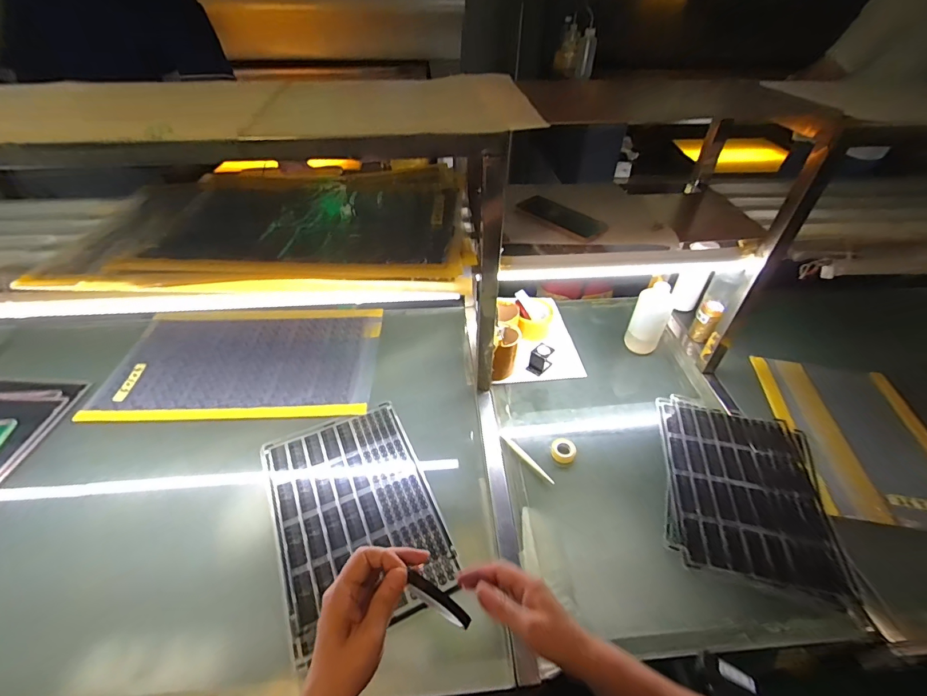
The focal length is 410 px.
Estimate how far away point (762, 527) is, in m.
0.707
